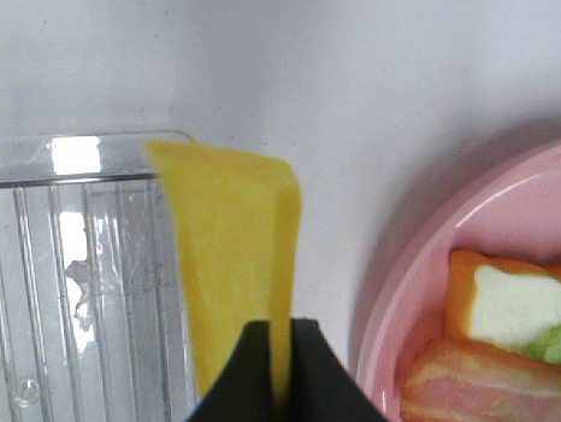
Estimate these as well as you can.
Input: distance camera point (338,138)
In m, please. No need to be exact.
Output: 0.23 metres.
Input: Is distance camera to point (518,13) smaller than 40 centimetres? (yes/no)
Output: yes
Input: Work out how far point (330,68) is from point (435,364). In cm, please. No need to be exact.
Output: That's roughly 12 centimetres.
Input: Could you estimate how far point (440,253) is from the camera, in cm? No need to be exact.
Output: Point (440,253) sits about 24 centimetres away.
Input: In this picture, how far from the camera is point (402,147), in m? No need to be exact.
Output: Somewhere near 0.23 metres.
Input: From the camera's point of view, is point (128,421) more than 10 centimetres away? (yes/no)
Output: yes
